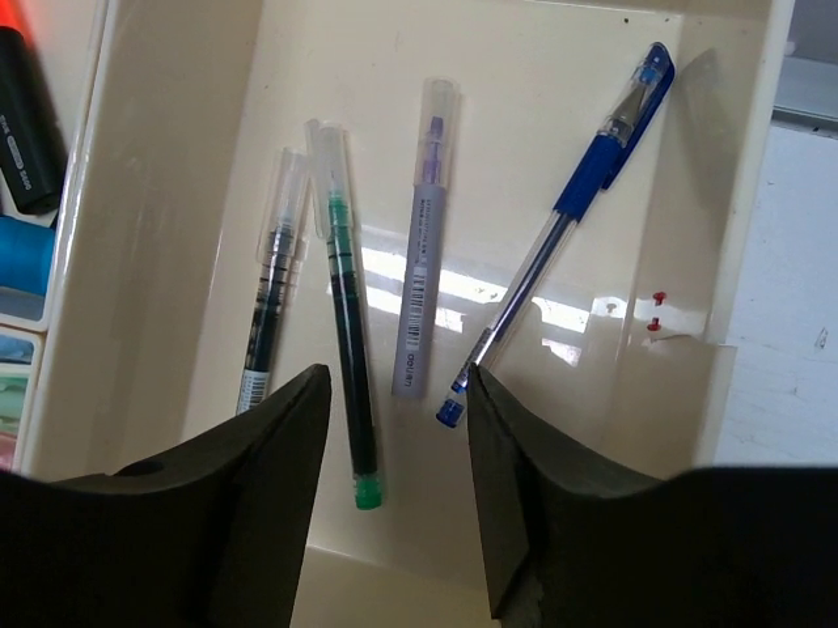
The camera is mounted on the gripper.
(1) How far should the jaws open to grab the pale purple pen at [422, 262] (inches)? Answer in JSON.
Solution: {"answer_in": 0.5}
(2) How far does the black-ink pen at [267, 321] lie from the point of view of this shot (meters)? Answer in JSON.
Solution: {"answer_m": 0.193}
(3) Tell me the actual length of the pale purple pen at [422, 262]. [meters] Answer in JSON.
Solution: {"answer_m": 0.118}
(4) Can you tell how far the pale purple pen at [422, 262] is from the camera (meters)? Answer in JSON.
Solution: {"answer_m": 0.186}
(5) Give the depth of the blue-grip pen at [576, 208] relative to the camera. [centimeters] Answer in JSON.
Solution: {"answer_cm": 17.6}
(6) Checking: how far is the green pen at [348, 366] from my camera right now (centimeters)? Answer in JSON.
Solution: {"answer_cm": 18.8}
